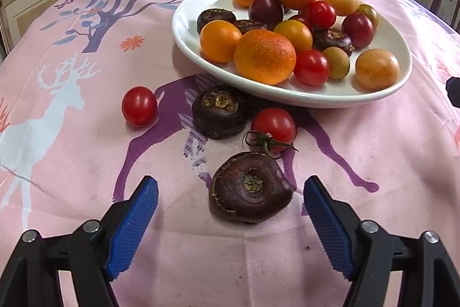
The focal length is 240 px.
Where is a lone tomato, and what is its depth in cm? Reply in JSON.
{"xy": [139, 106], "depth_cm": 16.3}
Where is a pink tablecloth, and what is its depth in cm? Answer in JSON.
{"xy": [43, 82], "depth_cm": 21.4}
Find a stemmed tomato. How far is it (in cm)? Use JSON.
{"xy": [274, 126], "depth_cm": 14.3}
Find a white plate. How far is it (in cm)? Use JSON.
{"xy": [329, 97], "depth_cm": 14.0}
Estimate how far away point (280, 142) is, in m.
0.140
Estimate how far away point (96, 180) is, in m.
0.145
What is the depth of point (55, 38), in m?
0.295
